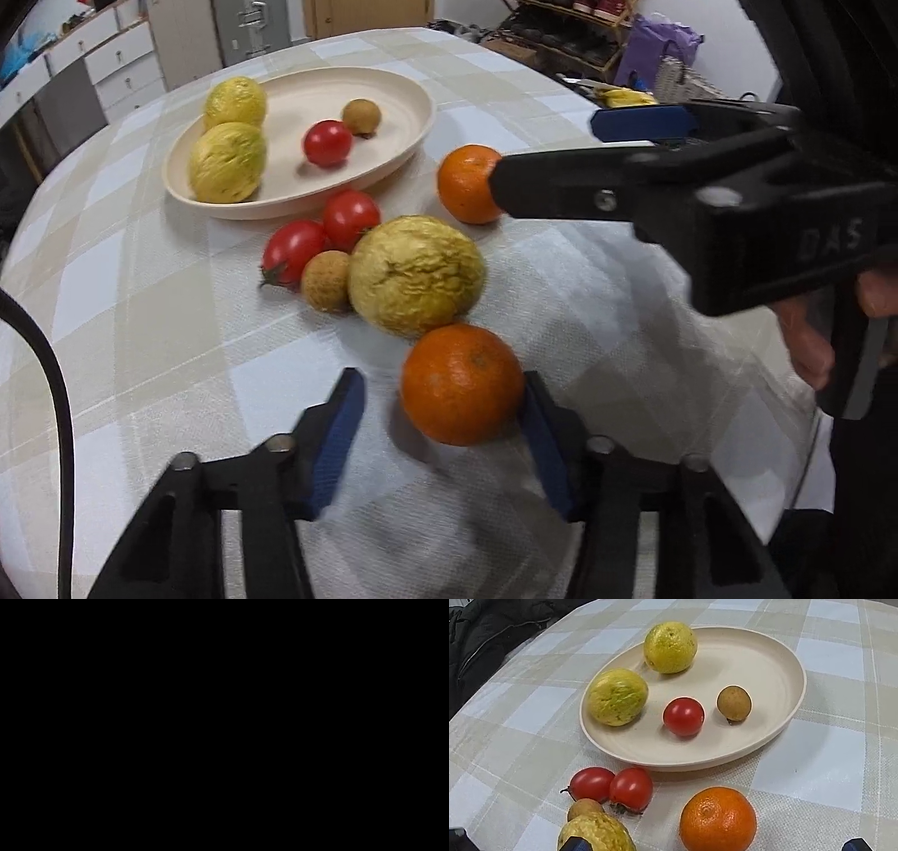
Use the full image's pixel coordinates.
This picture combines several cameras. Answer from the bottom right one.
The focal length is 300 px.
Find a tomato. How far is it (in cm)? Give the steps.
Pixel: (683, 715)
Edges: (669, 703), (699, 731)
Apparent span = √((699 − 669)² + (731 − 703)²) = 41 px
Physical span ≈ 3.3 cm
Distance from the camera = focal length × physical span / apparent span = 300 × 3.3 / 41 = 24.1 cm
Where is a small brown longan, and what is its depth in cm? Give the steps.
Pixel: (733, 702)
Edges: (722, 689), (746, 718)
Apparent span = √((746 − 722)² + (718 − 689)²) = 38 px
Physical span ≈ 3.1 cm
Distance from the camera = focal length × physical span / apparent span = 300 × 3.1 / 38 = 24.5 cm
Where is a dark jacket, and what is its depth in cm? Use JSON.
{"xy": [474, 651], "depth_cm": 56.3}
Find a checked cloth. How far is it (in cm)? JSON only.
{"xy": [873, 763], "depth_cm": 21.0}
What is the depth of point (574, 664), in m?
0.379
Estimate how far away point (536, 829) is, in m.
0.202
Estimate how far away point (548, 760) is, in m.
0.251
